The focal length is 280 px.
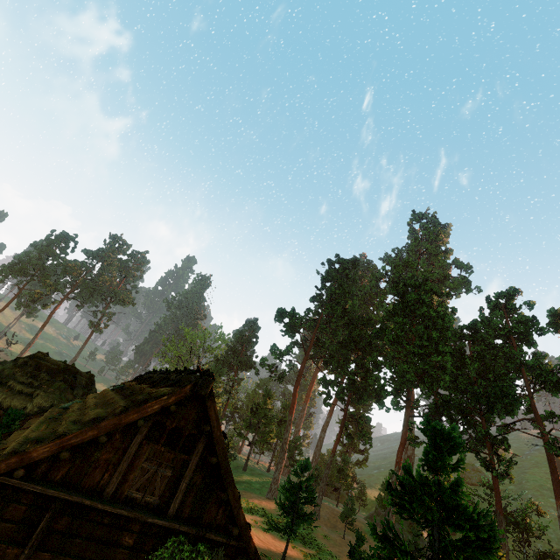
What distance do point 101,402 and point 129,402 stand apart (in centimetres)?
330

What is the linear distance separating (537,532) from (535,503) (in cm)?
1225

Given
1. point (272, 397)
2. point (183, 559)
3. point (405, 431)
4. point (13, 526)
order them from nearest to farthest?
1. point (13, 526)
2. point (183, 559)
3. point (405, 431)
4. point (272, 397)

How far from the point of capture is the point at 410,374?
27.6 m

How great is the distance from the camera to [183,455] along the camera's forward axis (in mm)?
9539

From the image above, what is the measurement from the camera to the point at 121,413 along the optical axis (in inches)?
348

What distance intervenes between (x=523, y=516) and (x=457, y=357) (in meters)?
13.9

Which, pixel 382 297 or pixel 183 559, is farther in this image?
pixel 382 297

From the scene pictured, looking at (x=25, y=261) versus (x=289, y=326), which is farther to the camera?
(x=25, y=261)

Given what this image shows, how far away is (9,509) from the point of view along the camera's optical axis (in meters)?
6.95

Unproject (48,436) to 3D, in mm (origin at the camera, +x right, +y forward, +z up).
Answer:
(-6864, 8305, -4632)

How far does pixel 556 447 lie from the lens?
23703 millimetres

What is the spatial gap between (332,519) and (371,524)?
27721 millimetres

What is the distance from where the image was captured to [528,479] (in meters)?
48.5

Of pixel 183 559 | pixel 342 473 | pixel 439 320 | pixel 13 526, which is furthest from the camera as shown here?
pixel 342 473

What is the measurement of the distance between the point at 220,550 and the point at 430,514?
750 cm

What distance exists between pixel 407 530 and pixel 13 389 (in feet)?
139

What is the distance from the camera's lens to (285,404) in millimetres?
50750

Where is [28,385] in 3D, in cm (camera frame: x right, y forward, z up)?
(-1620, 1803, -679)

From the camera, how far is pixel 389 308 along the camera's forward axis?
46594mm

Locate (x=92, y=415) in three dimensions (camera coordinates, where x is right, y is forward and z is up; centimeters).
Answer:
(-585, 873, -422)

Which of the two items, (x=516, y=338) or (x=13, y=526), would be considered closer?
(x=13, y=526)

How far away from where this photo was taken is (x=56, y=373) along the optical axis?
1934 cm
